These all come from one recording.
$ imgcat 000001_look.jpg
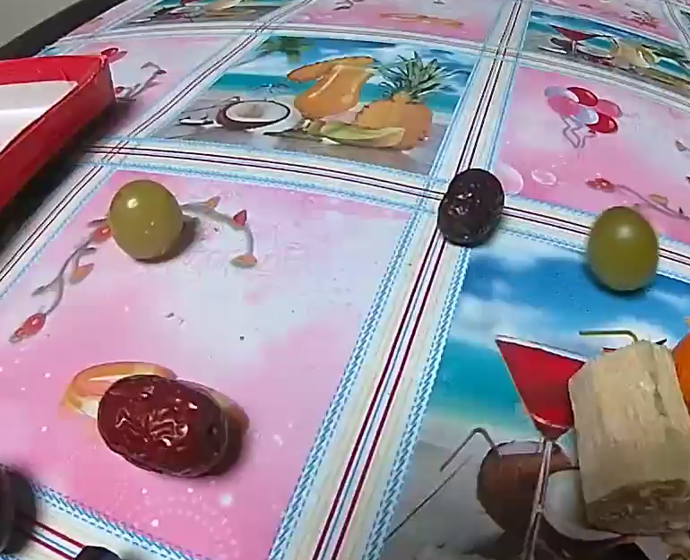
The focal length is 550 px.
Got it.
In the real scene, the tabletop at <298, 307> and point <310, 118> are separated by 0.11 m, point to point.
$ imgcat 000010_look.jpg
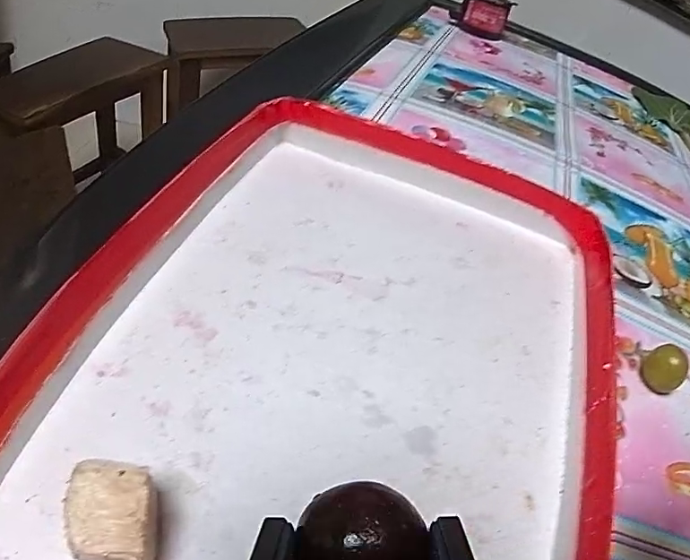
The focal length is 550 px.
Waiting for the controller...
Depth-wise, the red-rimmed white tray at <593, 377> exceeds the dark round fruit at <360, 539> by 0.12 m.
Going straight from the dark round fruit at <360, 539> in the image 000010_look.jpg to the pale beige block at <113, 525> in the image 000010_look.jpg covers 0.07 m.
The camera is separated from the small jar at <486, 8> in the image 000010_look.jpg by 0.61 m.
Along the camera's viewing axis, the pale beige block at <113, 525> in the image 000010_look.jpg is 0.13 m out.
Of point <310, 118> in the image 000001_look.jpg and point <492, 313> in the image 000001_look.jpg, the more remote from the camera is point <310, 118> in the image 000001_look.jpg.
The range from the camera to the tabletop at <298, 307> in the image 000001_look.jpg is 0.16 m.
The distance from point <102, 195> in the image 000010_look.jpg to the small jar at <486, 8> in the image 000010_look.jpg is 0.53 m.
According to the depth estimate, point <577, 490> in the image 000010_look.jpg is 0.18 m from the camera.
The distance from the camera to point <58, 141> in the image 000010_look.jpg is 0.81 m.
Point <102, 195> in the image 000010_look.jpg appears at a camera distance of 0.28 m.
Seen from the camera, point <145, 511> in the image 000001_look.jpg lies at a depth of 0.11 m.
